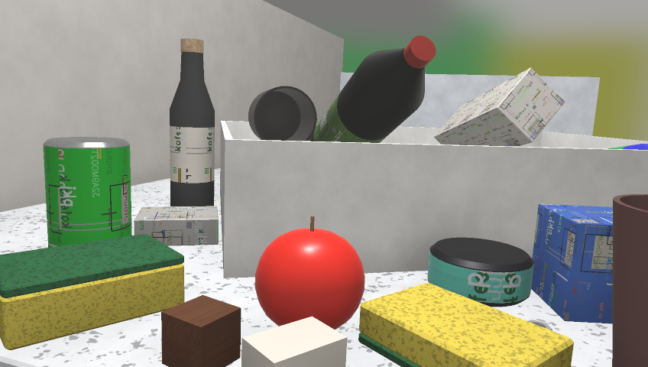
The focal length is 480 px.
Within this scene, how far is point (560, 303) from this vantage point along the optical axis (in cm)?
36.5

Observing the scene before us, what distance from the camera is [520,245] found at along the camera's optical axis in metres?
0.477

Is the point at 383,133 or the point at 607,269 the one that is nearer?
the point at 607,269

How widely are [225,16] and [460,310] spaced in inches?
37.35

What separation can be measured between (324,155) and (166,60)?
0.604 meters

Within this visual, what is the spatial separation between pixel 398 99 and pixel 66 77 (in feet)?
1.595

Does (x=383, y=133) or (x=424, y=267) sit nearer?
(x=424, y=267)

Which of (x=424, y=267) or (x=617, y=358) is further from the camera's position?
(x=424, y=267)

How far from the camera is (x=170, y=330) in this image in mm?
271

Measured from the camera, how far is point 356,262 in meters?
0.312

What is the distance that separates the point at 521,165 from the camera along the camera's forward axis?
46.2 cm

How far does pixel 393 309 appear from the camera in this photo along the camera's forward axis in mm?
302

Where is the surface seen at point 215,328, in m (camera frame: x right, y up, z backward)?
(-0.060, -0.080, -0.267)

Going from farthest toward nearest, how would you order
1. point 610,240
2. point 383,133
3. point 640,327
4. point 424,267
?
1. point 383,133
2. point 424,267
3. point 610,240
4. point 640,327

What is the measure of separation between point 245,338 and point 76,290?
125 mm

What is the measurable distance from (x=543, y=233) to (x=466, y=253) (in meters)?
0.067

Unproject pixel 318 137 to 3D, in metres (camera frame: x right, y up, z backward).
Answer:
(-0.009, 0.069, -0.719)

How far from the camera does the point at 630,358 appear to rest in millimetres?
241

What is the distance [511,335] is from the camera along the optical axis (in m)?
0.273

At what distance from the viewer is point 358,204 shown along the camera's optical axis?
17.02 inches

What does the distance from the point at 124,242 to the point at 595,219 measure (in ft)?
1.181

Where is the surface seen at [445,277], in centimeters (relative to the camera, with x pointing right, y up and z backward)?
(9.9, -7.6, -39.0)

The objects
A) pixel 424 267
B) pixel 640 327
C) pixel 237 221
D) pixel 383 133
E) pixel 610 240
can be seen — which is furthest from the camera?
pixel 383 133
